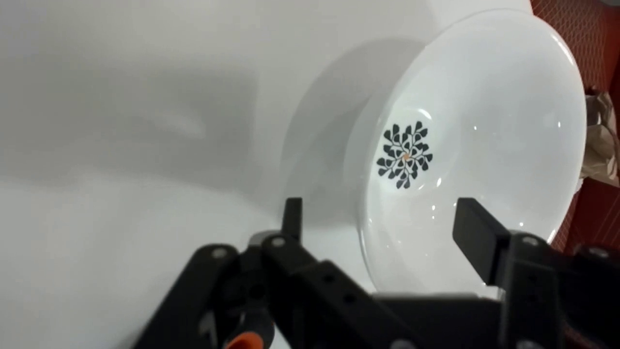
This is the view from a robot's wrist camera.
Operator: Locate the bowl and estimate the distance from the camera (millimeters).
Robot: <508, 121>, 212 mm
